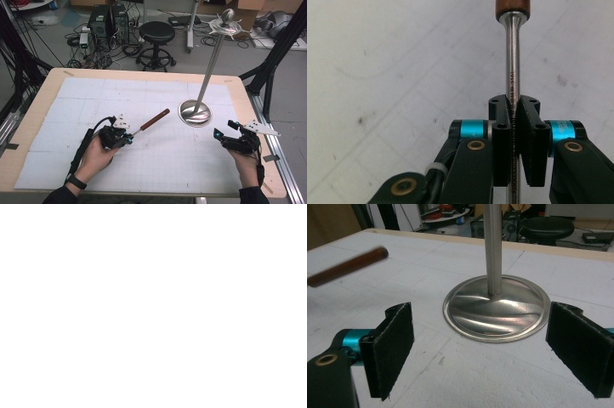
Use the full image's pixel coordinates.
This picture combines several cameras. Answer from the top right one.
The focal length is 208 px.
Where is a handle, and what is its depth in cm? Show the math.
Pixel: (512, 3)
Endpoints: (495, 6), (529, 6)
Span in pixels = 529 - 495 = 34 px
True span ≈ 1.5 cm
Depth = focal length * true span / span in pixels = 208 * 1.5 / 34 = 9.2 cm
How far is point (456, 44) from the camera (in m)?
0.166
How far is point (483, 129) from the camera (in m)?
0.083
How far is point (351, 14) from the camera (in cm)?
18.1
